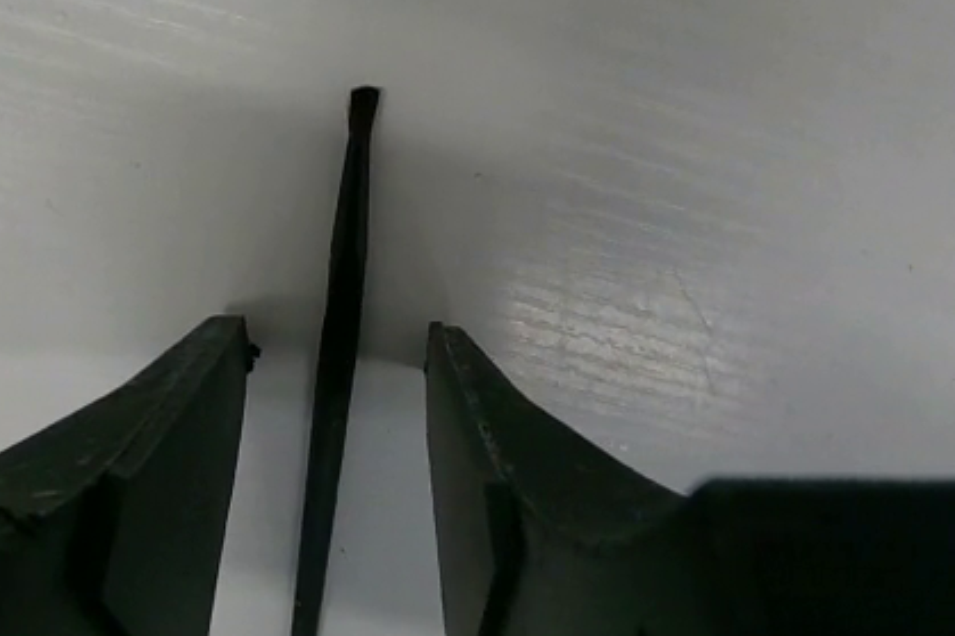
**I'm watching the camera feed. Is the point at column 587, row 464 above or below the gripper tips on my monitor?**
below

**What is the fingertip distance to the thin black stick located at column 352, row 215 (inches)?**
1.2 in

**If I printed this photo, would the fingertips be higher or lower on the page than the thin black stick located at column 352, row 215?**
lower

